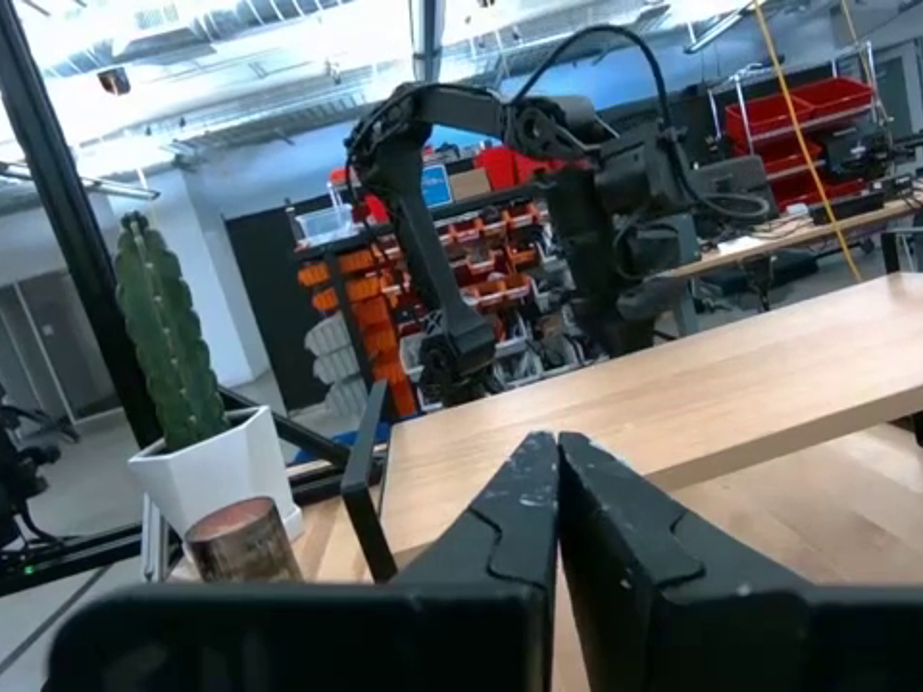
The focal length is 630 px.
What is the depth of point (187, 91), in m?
4.578
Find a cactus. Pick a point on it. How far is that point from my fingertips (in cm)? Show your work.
Where the fingertips would meet: at (550, 456), depth ≈ 10.9 cm
Cactus: at (154, 296), depth ≈ 61.2 cm
Ahead = object depth - fingertip depth = 61.2 - 10.9 = 50.3 cm
Right of the fingertips ≈ -34.1 cm
Down from the fingertips ≈ -7.1 cm
Distance = √(ahead² + right² + down²) = √(50.3² + (-34.1)² + (-7.1)²) = 61.2 cm
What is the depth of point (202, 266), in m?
4.942
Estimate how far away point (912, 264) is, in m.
0.472
